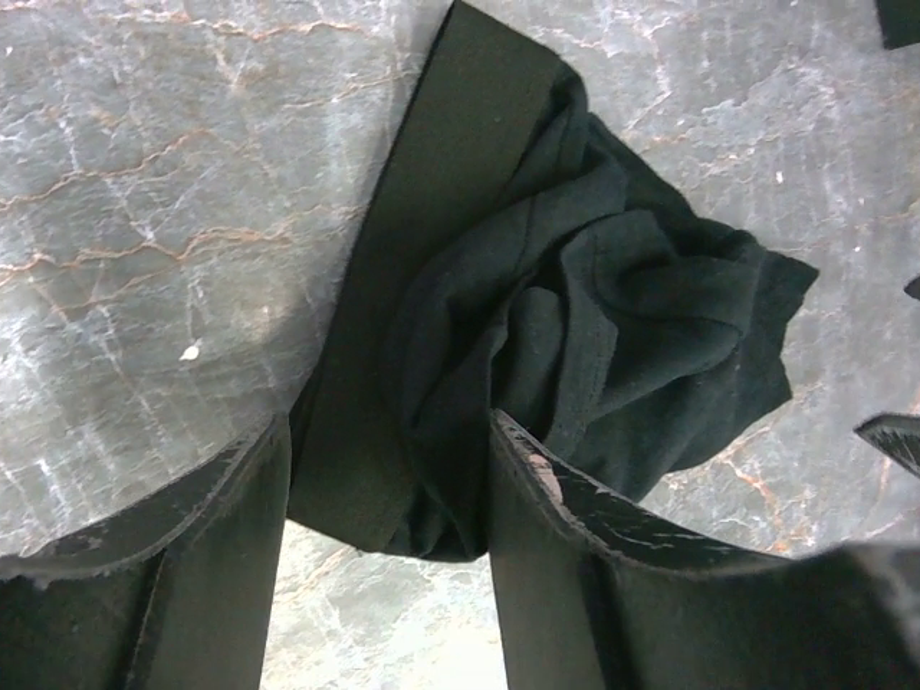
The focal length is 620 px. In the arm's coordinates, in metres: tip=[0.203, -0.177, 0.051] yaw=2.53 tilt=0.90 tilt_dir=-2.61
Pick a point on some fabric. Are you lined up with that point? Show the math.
Fabric: pixel (594, 312)
Going straight down, the gripper lands at: (323, 400)
Error right in the image ~ 0.073 m
Error up in the image ~ 0.025 m
Image right, in the arm's axes = (cos(yaw), sin(yaw)) = (cos(2.53), sin(2.53)) = (-0.819, 0.574)
Image up, in the arm's axes = (-sin(yaw), cos(yaw)) = (-0.574, -0.819)
Move = error right * image right + error up * image up = 0.073 * (-0.819, 0.574) + 0.025 * (-0.574, -0.819) = (-0.074, 0.021) m
Goal = tip + move = (0.203, -0.177) + (-0.074, 0.021) = (0.129, -0.156) m
Distance to move = sqrt((-0.074)**2 + 0.021**2) = 0.077 m
Lined up (within 0.02 m)? 0.077 >= 0.02, so no
